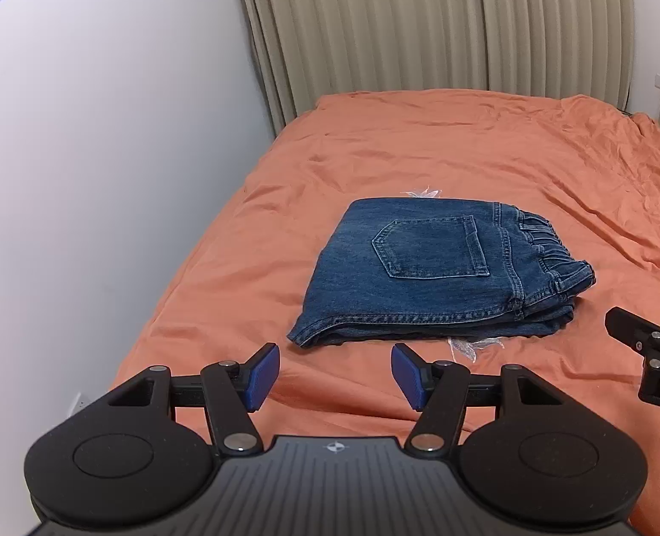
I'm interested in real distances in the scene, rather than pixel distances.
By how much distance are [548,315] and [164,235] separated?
1284 millimetres

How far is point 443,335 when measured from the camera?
0.322m

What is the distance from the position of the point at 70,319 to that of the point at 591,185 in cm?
147.4

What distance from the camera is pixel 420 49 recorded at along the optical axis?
4.968 ft

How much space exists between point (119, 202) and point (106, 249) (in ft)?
0.560

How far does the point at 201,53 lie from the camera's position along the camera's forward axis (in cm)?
122.2

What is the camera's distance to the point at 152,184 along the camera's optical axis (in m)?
1.089

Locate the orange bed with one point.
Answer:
[462, 138]

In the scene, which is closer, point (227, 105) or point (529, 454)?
point (529, 454)

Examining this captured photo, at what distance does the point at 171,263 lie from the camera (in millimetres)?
1221

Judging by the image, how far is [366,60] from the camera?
1620 mm

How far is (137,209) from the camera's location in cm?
103.0

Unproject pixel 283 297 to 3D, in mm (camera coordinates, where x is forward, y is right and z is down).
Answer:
(415, -60, 38)

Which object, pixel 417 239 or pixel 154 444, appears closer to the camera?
pixel 154 444

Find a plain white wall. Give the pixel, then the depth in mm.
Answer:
(99,159), 828 mm

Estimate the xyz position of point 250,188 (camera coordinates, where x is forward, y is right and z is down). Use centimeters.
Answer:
(72.7, -18.7, -18.8)

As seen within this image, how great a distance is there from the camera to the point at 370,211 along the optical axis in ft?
1.582

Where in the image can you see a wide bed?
(440,129)

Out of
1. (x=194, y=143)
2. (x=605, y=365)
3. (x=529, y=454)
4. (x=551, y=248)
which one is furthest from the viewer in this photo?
(x=194, y=143)

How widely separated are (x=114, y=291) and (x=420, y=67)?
6.306 ft
